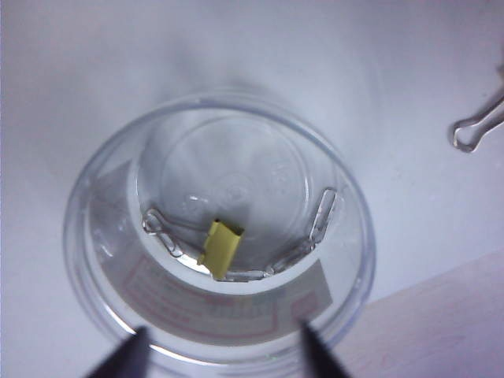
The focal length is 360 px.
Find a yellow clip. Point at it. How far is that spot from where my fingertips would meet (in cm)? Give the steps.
Where the fingertips would meet: pixel (223, 333), depth: about 9.5 cm
Yellow clip: pixel (223, 239), depth: about 17.2 cm
Ahead = object depth - fingertip depth = 17.2 - 9.5 = 7.7 cm
Right of the fingertips: about -0.8 cm
Down from the fingertips: about -1.4 cm
Straight-line distance = sqrt(ahead^2 + right^2 + down^2) = sqrt(7.7^2 + (-0.8)^2 + (-1.4)^2) = 7.9 cm
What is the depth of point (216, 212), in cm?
17.7
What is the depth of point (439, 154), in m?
0.166
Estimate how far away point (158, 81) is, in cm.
15.8
